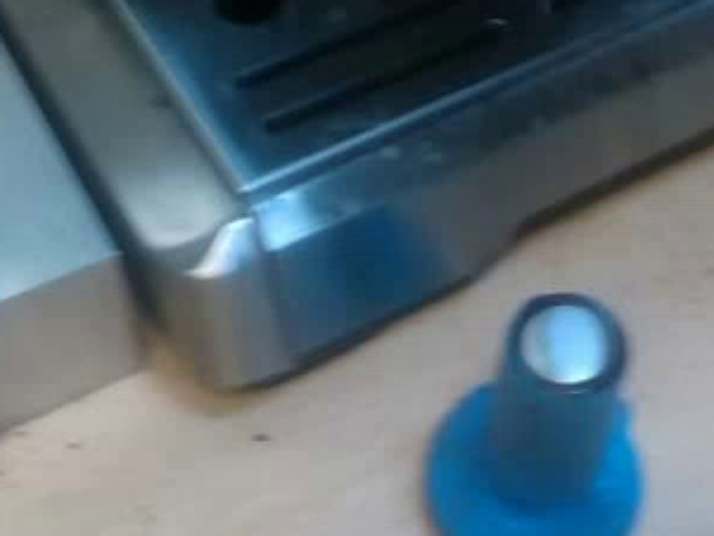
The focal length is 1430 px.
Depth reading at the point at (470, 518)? 32.2 centimetres.
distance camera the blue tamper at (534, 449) 29.9 centimetres.
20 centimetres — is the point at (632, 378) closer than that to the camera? No.
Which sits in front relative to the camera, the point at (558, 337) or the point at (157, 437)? The point at (558, 337).
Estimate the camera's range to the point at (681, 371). 36.5 centimetres.
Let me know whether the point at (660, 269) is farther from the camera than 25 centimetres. Yes.
